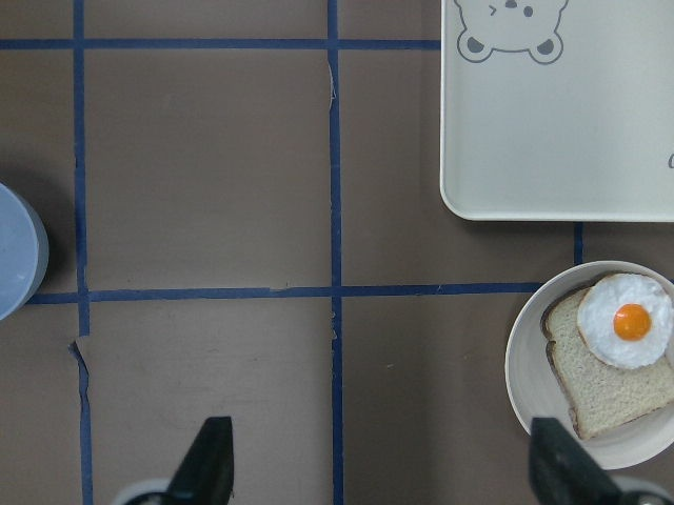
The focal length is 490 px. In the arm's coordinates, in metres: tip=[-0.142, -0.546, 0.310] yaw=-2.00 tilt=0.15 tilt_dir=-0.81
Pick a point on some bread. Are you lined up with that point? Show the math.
Bread: at (607, 397)
Spot straight below the gripper: (338, 322)
Error right in the picture ≈ 0.255 m
Error up in the picture ≈ -0.077 m
Picture right, in the arm's axes = (cos(yaw), sin(yaw)) = (cos(-2.00), sin(-2.00)) = (-0.416, -0.909)
Picture up, in the arm's axes = (-sin(yaw), cos(yaw)) = (0.909, -0.416)
Move = error right × picture right + error up × picture up = 0.255 × (-0.416, -0.909) + (-0.077) × (0.909, -0.416) = (-0.176, -0.200) m
Target = tip + move = (-0.142, -0.546) + (-0.176, -0.200) = (-0.318, -0.746) m
Length of the move = √((-0.176)² + (-0.200)²) = 0.266 m
Lined up (within 0.02 m)? 0.266 ≥ 0.02, so no
